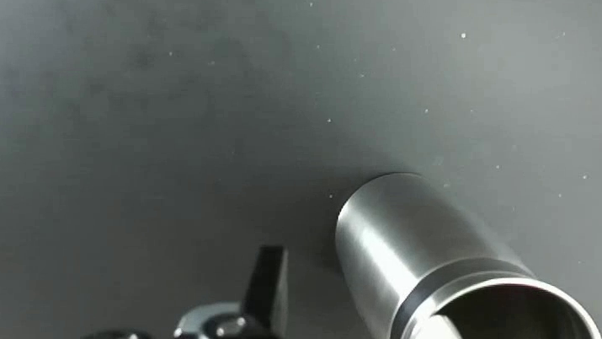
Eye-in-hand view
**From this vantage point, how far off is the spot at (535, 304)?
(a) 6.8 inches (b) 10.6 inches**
b

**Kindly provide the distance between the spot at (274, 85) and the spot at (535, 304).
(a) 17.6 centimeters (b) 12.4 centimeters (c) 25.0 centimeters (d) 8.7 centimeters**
c

